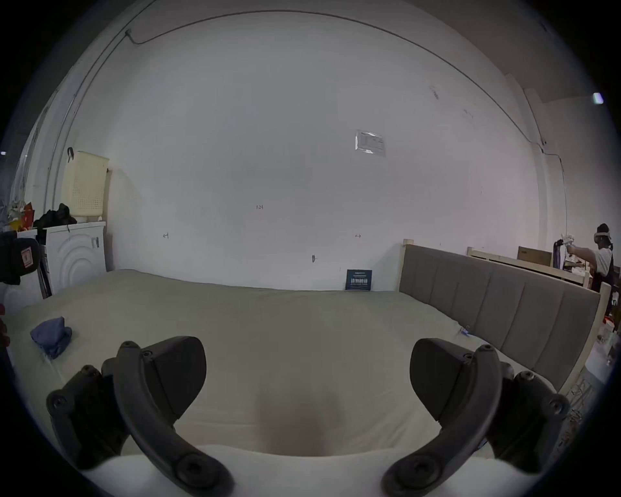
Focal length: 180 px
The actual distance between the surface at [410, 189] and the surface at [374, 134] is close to 18.2 inches.
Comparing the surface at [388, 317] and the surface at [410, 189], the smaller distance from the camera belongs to the surface at [388, 317].
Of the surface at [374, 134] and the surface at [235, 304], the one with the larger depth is the surface at [374, 134].
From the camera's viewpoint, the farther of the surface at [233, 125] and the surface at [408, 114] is the surface at [408, 114].
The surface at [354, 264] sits 44.9 inches from the camera.
